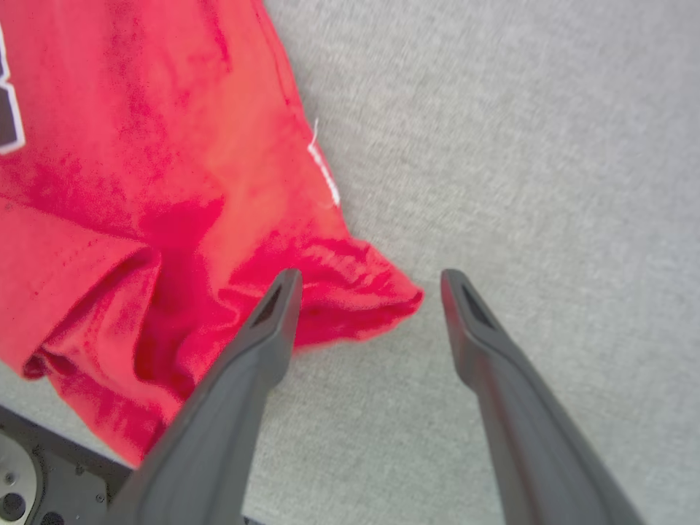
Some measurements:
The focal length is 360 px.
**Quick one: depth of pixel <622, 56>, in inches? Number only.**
6.6

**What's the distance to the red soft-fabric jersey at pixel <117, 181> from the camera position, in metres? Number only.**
0.144

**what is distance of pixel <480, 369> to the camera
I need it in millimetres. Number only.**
78

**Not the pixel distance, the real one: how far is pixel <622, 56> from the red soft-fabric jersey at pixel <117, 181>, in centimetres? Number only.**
24.1

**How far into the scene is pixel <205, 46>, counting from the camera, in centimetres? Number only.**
14.6

